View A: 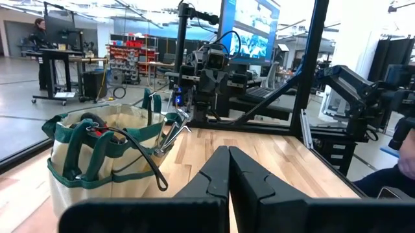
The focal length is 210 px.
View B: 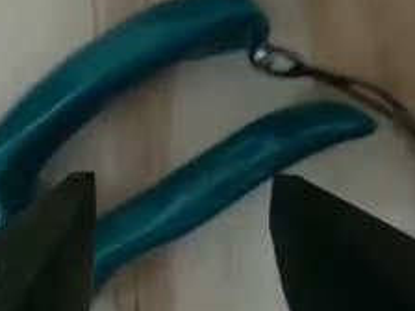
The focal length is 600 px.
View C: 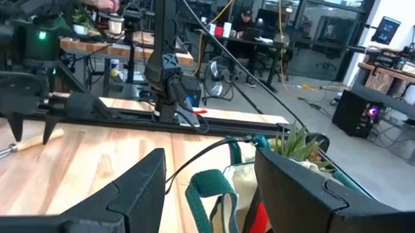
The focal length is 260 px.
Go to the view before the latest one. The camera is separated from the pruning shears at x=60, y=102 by 11.7 centimeters.
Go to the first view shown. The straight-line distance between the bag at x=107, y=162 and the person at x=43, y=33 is 463.8 centimeters.
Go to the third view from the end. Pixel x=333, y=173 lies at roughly 43.7 centimeters from the camera.
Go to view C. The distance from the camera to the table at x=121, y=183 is 7.1 centimeters.
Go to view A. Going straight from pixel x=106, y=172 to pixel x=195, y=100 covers 39.1 centimeters.
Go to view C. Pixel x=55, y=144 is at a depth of 47.3 centimeters.
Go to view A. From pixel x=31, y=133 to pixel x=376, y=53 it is 465.8 centimeters.
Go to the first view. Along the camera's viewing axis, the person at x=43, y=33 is 361.8 centimeters out.
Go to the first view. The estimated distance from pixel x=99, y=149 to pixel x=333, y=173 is 44.3 centimeters.
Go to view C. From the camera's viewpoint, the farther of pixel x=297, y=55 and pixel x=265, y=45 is pixel x=297, y=55.
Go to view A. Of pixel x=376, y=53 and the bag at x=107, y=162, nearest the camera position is the bag at x=107, y=162.
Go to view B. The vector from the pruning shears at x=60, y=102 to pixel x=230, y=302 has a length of 6.4 centimeters.
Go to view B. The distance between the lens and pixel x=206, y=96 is 12.6 centimeters.
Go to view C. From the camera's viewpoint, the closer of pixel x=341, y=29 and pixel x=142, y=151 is pixel x=142, y=151.
